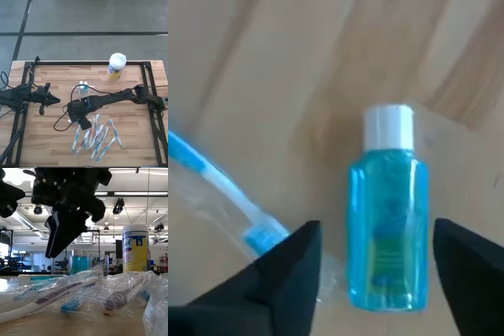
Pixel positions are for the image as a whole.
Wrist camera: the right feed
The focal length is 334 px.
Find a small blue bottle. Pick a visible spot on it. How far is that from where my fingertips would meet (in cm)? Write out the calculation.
Where the fingertips would meet: at (384, 237), depth ≈ 10.9 cm
Small blue bottle: at (384, 229), depth ≈ 13.0 cm
Forward = object depth - fingertip depth = 13.0 - 10.9 = 2.1 cm
Right of the fingertips ≈ 0.2 cm
Down from the fingertips ≈ 0.0 cm
Straight-line distance = sqrt(forward^2 + right^2 + down^2) = sqrt(2.1^2 + 0.2^2 + 0.0^2) = 2.1 cm
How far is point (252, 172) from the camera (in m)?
0.161
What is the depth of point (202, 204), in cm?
15.9
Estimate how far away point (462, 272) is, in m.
0.086
